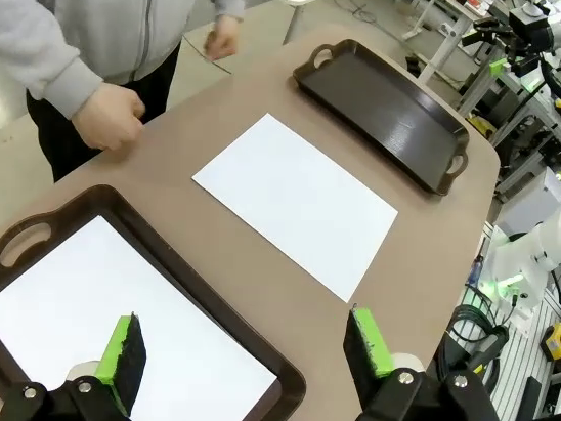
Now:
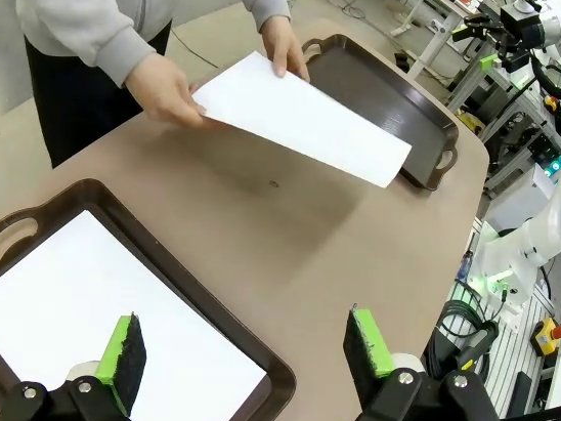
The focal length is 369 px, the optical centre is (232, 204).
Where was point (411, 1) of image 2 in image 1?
[421, 4]
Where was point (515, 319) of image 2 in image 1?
[525, 323]
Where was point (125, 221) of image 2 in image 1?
[138, 227]
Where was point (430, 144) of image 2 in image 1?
[441, 149]
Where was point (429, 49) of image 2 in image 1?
[440, 53]
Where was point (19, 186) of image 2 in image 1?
[32, 191]
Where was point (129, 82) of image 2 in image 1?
moved
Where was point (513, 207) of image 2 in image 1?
[524, 211]
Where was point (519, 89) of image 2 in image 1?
[530, 92]
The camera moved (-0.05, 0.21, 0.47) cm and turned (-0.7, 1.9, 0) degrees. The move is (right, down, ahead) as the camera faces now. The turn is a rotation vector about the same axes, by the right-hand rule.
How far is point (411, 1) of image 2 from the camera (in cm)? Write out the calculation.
In image 1: (421, 4)
Lens distortion: too large to triangulate
Estimated depth ≈ 357.5 cm
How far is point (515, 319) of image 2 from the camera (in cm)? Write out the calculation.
In image 1: (525, 323)
Lens distortion: too large to triangulate
Estimated depth ≈ 73.0 cm
